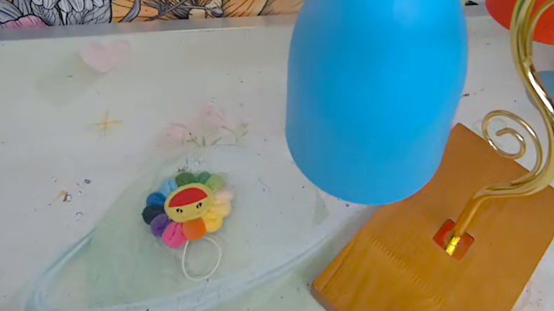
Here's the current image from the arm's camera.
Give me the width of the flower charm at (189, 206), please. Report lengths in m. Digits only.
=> 0.067
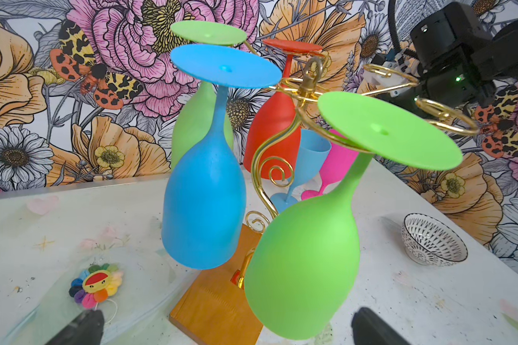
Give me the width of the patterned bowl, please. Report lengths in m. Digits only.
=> 0.125
